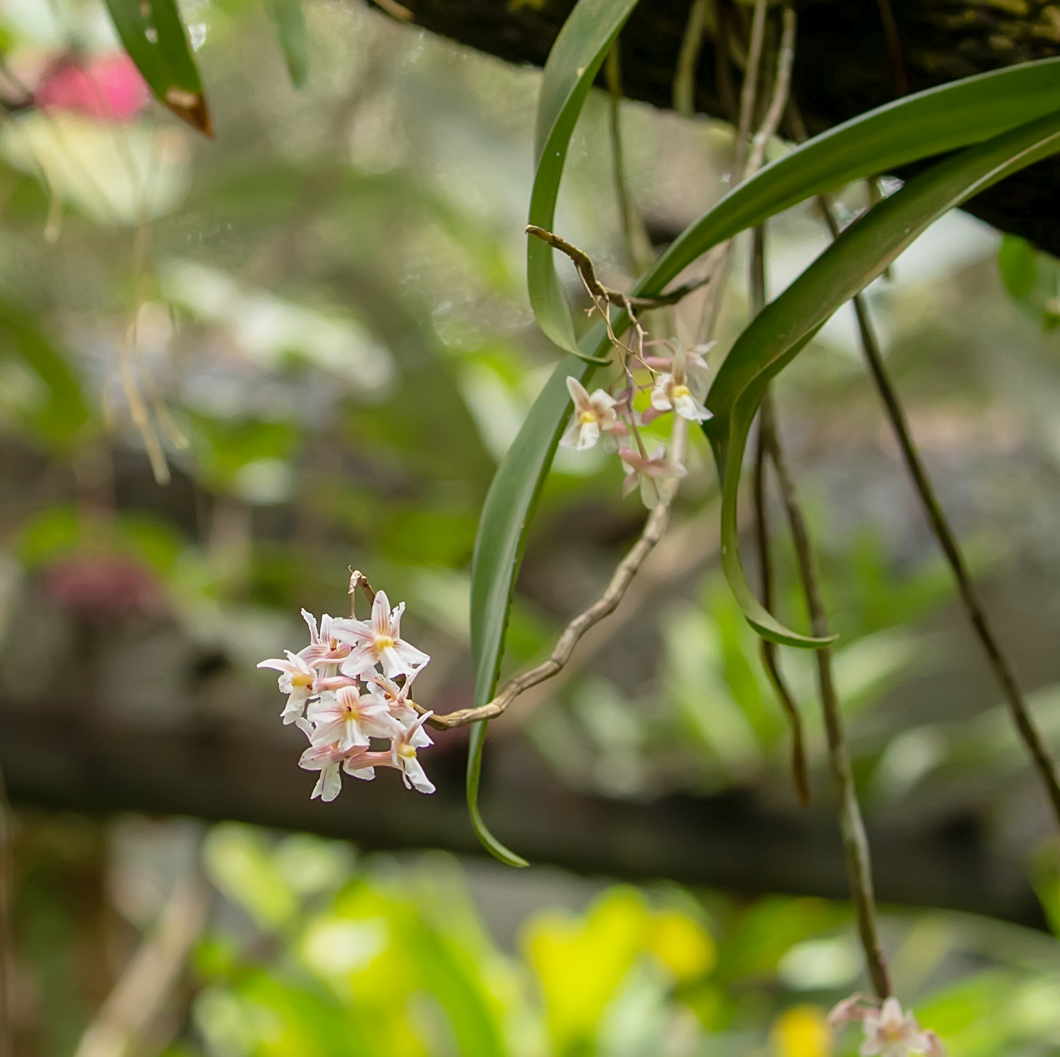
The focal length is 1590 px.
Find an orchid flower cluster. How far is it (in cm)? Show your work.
Position in the image: (355, 697)
Edges: (344, 619), (368, 777)
Apparent span = √((368 - 344)² + (777 - 619)²) = 160 px
Physical span ≈ 2.8 cm
Depth = focal length × physical span / apparent span = 1590 × 2.8 / 160 = 27.8 cm
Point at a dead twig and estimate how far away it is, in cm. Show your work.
Position in the image: (608, 291)
Edges: (526, 230), (674, 304)
Apparent span = √((674 - 526)² + (304 - 230)²) = 165 px
Physical span ≈ 3.1 cm
Depth = focal length × physical span / apparent span = 1590 × 3.1 / 165 = 29.9 cm
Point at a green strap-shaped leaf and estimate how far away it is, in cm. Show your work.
Position in the image: (505, 559)
Edges: (480, 839), (569, 356)
Apparent span = √((569 - 480)² + (839 - 356)²) = 491 px
Physical span ≈ 9.7 cm
Depth = focal length × physical span / apparent span = 1590 × 9.7 / 491 = 31.4 cm
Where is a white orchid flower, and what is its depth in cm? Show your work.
Position in the image: (379, 642)
Edges: (333, 620), (421, 667)
Apparent span = √((421 - 333)² + (667 - 620)²) = 100 px
Physical span ≈ 1.7 cm
Depth = focal length × physical span / apparent span = 1590 × 1.7 / 100 = 27.0 cm
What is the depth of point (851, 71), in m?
0.395
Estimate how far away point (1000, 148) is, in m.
0.314
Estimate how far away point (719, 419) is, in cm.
31.4
